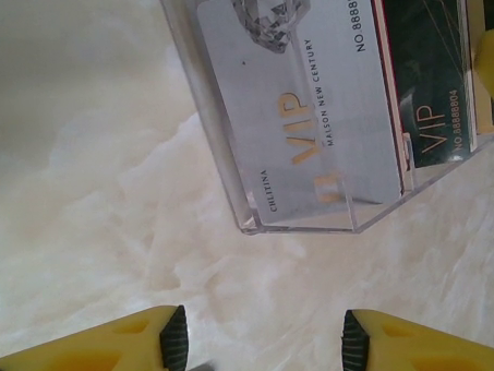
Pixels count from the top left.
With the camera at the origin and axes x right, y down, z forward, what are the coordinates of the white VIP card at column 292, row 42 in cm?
(1.0, -4.3, 14.1)
